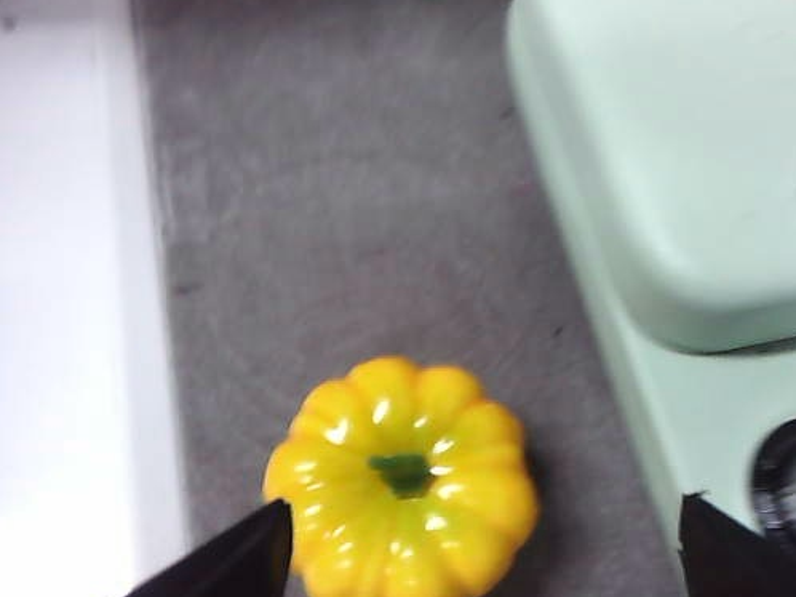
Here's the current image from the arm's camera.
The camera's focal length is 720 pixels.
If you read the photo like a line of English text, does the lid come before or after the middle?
after
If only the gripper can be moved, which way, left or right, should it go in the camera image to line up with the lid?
right
